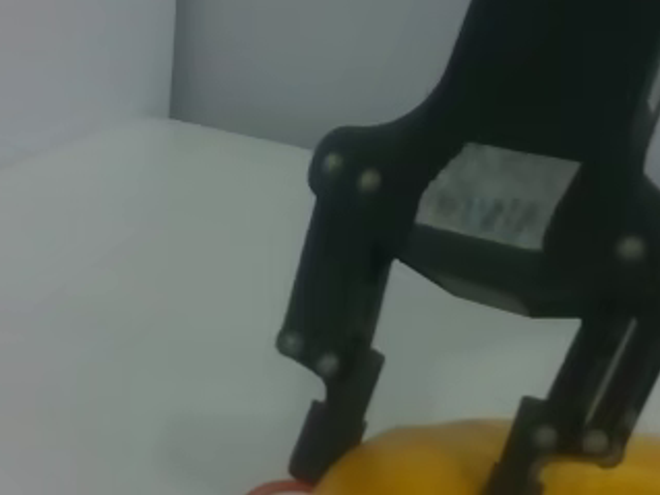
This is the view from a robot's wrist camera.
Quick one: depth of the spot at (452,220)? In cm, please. 30.9 cm
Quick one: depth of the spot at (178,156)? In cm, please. 98.0 cm
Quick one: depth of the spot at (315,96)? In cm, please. 107.4 cm
